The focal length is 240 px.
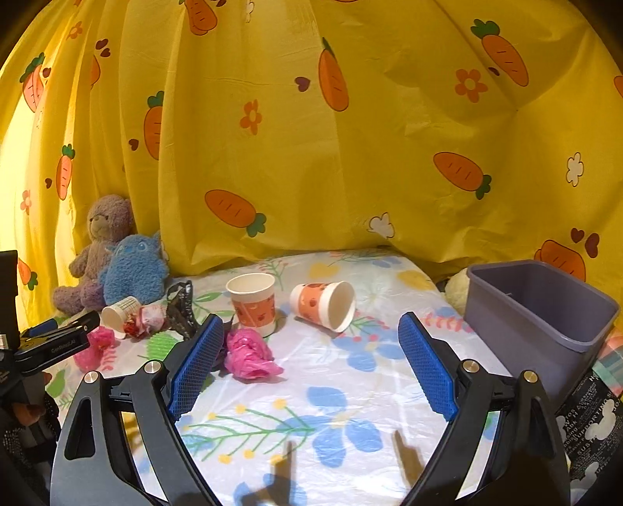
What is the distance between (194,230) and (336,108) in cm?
40.1

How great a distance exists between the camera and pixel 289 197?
19.34 inches

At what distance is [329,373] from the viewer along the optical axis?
0.257m

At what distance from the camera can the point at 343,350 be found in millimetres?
291

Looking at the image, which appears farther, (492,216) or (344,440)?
(492,216)

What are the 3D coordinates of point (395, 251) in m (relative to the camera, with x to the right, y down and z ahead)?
(0.195, -0.007, 0.528)

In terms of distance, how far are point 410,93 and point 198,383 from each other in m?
0.607

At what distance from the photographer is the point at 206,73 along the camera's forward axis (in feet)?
1.355

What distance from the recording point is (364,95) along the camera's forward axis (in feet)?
1.369

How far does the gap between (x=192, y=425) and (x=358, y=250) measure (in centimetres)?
46.5

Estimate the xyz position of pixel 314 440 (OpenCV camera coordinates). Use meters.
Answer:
(0.004, 0.173, 0.175)

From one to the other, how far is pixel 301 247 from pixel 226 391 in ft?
1.225

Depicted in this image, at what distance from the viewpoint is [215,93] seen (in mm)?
441

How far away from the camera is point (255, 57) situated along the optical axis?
1.195ft

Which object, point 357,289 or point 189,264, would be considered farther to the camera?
point 189,264

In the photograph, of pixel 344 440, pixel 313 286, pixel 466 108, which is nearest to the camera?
pixel 344 440

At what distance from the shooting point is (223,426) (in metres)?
0.190

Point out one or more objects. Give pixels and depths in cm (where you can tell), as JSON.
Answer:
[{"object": "grey bin", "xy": [537, 311]}, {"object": "crinkled yellow carrot-print curtain", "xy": [350, 155], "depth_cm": 40.2}]
